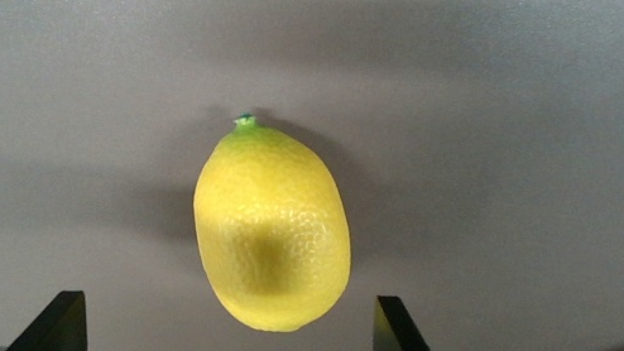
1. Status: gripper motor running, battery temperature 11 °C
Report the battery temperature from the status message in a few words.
11 °C
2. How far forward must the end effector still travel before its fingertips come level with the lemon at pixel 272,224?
0.021 m.
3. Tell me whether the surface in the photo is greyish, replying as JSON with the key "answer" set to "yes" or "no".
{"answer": "yes"}
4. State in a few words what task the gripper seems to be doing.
Probably reaching to pick something up
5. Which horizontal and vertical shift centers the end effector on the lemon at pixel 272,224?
Right: 0.014 m and up: 0.027 m.
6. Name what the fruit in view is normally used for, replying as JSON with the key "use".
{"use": "flavouring food and drinks"}
